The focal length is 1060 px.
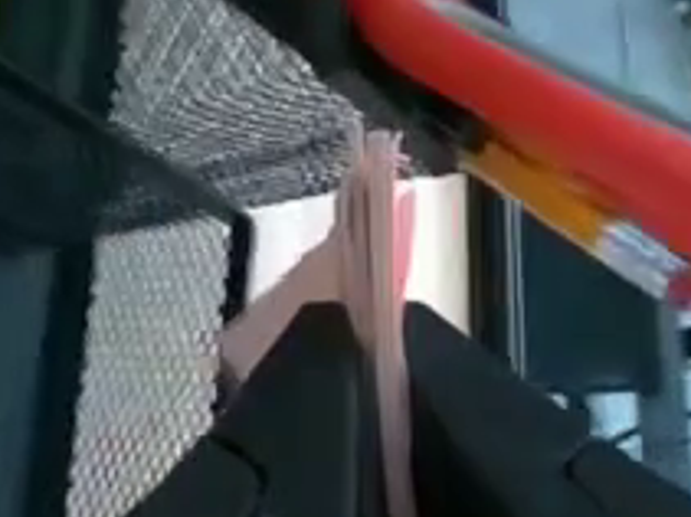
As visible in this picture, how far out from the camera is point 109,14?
0.724 ft

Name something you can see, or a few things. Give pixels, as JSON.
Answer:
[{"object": "orange pencil", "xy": [578, 214]}]

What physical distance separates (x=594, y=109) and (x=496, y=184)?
0.061m

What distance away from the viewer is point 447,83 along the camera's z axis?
0.530ft

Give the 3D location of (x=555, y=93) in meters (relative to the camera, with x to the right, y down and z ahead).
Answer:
(0.029, -0.023, 0.147)

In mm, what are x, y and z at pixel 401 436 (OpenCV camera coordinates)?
(4, 14, 83)

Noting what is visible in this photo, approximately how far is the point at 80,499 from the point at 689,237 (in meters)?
0.156

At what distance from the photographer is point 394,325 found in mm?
95

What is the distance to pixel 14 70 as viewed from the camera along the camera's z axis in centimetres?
16.9

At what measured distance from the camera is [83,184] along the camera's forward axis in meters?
0.209

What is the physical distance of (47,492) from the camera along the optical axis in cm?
23.5

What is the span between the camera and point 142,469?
0.253 meters

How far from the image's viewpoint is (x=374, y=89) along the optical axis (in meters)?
0.177

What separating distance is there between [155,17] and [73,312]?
2.90 inches
